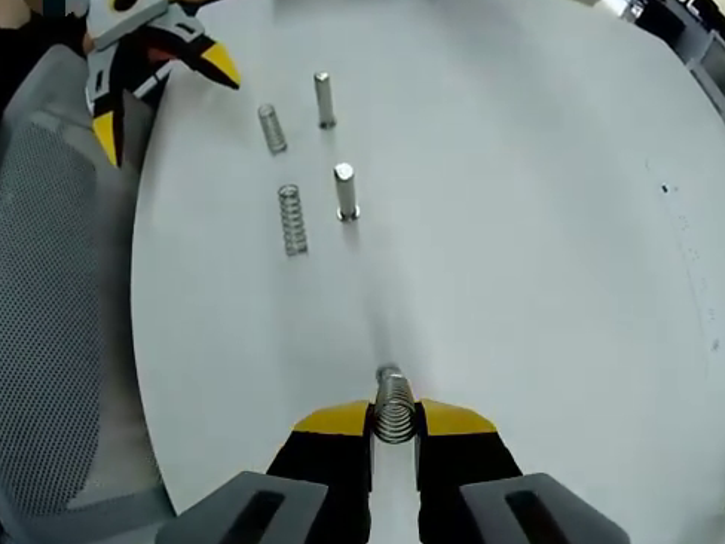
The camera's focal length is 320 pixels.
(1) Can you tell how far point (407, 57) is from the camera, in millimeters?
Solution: Estimated at 283 millimeters.
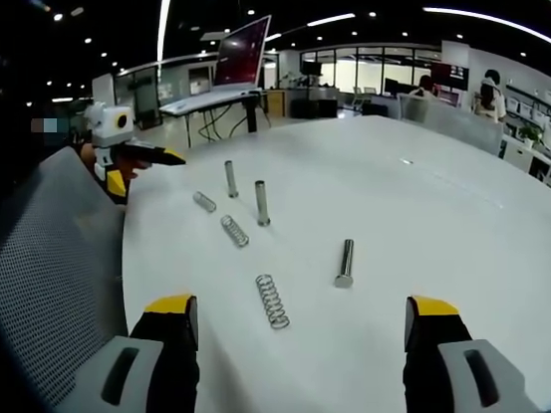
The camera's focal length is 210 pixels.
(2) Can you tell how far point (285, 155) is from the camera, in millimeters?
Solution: Estimated at 494 millimeters.
